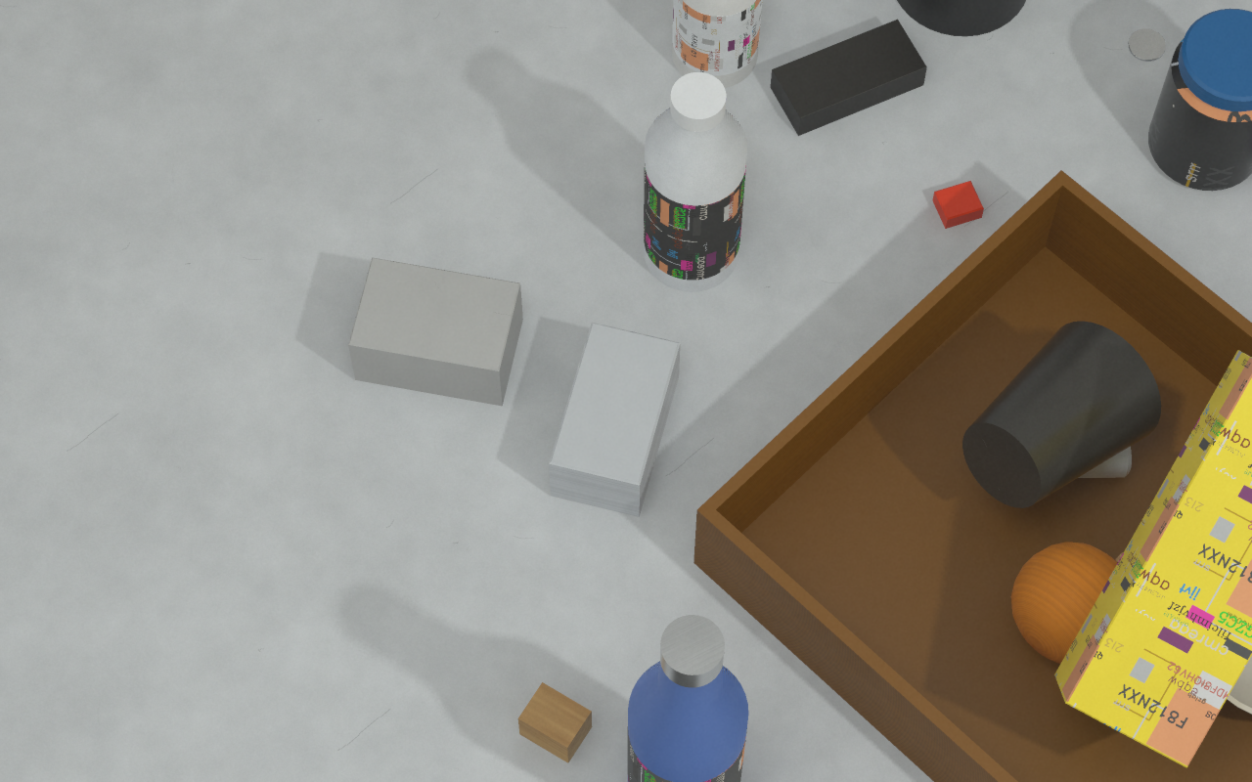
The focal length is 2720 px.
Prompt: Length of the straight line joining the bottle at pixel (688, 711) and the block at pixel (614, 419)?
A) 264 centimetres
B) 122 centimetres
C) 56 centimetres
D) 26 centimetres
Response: D)

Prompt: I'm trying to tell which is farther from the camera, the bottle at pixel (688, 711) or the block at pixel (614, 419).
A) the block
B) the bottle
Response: A)

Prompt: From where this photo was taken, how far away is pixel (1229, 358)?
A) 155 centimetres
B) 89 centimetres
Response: A)

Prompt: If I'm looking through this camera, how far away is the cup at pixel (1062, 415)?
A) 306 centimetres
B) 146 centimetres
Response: B)

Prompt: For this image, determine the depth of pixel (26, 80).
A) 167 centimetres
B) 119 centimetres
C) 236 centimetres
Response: A)

